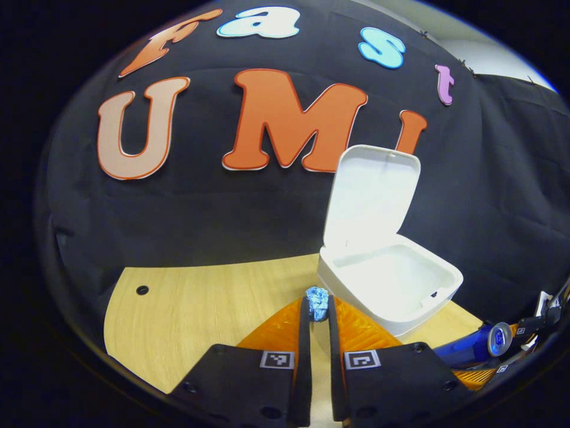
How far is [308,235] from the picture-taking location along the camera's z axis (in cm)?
64.6

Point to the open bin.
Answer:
(393, 285)

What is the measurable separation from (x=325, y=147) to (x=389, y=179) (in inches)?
10.29

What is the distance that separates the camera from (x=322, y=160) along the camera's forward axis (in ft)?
1.688

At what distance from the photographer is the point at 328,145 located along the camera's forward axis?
19.31 inches

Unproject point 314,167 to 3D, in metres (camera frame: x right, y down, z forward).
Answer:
(0.080, -0.151, 0.520)

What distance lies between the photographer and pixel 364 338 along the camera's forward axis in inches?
2.93

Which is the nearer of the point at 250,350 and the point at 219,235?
the point at 250,350

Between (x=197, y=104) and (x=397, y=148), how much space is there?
0.637m

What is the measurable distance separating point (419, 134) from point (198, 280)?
0.982 meters

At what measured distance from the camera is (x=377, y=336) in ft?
0.242

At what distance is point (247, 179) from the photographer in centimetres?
48.9

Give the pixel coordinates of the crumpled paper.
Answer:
(317, 302)

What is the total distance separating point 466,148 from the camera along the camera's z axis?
486mm

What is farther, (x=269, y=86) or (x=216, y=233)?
(x=216, y=233)

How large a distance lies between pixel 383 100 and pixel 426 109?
239mm

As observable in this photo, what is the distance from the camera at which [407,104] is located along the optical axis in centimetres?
45.2

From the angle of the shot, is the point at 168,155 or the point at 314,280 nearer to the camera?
the point at 168,155

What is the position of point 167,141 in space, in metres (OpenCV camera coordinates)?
(-0.293, -0.194, 0.366)
